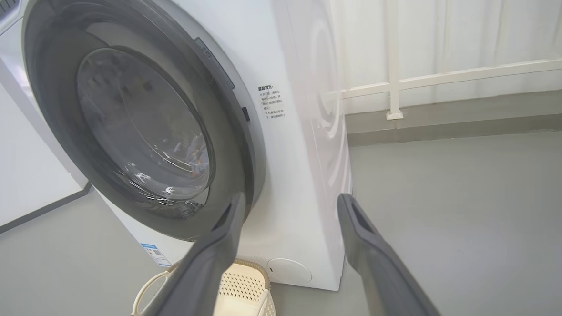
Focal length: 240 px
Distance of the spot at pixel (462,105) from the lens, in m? 1.13 meters
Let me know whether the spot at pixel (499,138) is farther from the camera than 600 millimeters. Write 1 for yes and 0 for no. 1
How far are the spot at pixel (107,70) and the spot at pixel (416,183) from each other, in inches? 36 inches
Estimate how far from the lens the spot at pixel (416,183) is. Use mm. 827 millimeters
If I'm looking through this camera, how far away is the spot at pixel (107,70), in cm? 41 centimeters
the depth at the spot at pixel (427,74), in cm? 113 centimeters
